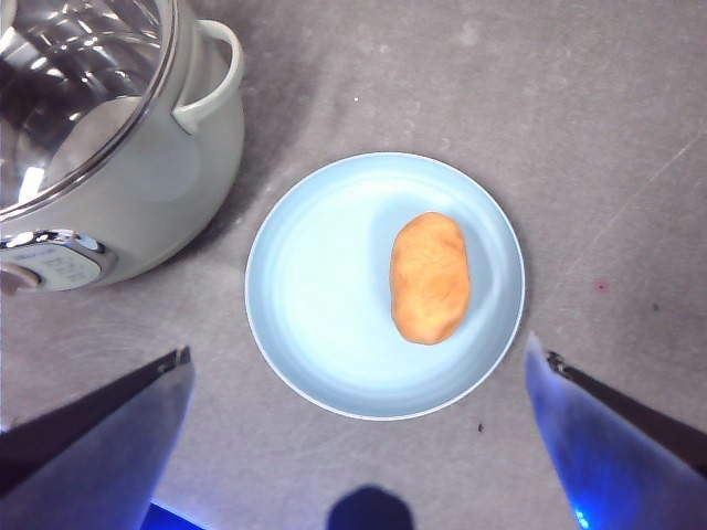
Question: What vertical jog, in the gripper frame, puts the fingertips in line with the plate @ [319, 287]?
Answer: down 8.3cm

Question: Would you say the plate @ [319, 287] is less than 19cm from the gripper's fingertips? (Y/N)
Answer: N

